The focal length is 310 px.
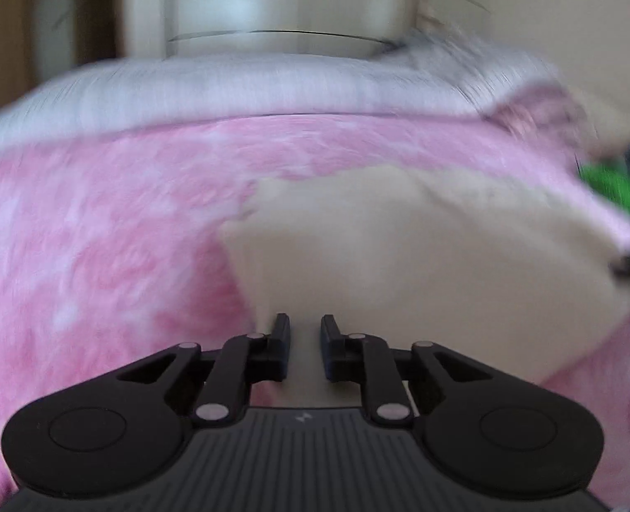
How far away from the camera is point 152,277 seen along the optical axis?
23.2cm

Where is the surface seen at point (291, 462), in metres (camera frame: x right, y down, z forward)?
(-0.004, 0.038, 0.048)

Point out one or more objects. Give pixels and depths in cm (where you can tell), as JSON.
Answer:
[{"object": "pink blanket", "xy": [102, 232], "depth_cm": 27.4}, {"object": "cream garment", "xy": [413, 249]}, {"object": "white quilt", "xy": [226, 92], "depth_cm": 54.7}, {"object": "green cloth", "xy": [607, 186]}]

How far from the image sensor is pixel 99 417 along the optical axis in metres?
0.049

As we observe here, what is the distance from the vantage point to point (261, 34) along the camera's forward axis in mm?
1533

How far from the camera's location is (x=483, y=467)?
0.136 ft

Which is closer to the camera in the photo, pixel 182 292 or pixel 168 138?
pixel 182 292

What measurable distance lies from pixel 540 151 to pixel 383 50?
4.581ft

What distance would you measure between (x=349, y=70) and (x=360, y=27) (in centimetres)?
151.8

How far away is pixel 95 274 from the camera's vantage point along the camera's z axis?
22.5 centimetres

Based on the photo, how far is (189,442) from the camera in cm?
5.1

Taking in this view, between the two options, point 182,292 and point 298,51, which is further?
point 298,51

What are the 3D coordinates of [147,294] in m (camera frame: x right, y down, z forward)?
(-0.129, 0.030, 0.215)

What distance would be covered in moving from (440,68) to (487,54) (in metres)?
0.201

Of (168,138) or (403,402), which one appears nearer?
(403,402)

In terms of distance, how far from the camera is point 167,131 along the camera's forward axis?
0.525 metres

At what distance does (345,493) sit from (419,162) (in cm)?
52.1

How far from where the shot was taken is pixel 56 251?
9.51 inches
